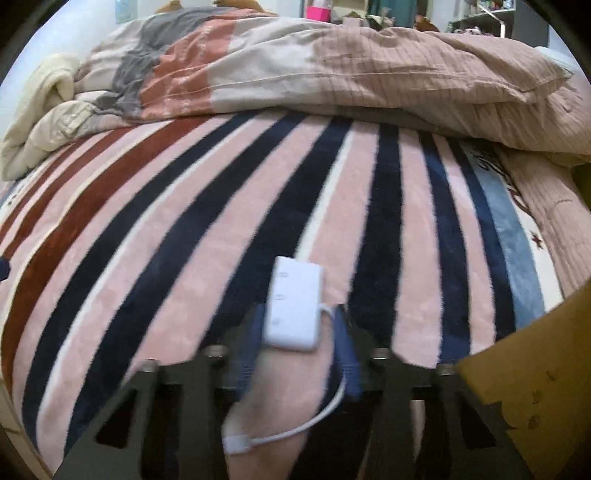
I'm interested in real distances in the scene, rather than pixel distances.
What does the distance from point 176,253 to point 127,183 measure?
130mm

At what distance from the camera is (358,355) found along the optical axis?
0.08 m

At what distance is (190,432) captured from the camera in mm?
42

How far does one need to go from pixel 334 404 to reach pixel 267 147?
241 millimetres

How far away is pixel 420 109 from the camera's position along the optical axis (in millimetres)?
257

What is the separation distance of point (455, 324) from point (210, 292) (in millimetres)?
164

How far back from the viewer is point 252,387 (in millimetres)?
101

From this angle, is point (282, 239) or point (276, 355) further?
point (282, 239)

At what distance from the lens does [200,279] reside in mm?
135

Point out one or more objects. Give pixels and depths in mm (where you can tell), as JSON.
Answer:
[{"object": "short white cable", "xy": [296, 430]}, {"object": "striped blanket", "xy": [166, 240], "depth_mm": 150}, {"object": "white USB hub", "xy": [296, 305], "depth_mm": 118}, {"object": "cardboard box", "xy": [532, 373]}]

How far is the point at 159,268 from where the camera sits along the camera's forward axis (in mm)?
137

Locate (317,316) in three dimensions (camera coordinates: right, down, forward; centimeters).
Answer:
(1.2, 3.4, 11.6)

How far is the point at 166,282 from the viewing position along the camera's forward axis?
13.2 cm

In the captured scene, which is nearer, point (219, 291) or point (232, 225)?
point (219, 291)

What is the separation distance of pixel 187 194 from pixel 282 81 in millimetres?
207

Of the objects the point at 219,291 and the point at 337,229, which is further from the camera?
the point at 337,229

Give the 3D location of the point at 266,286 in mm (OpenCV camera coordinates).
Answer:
(-17, 21, 135)

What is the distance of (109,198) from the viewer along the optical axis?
17.5 cm
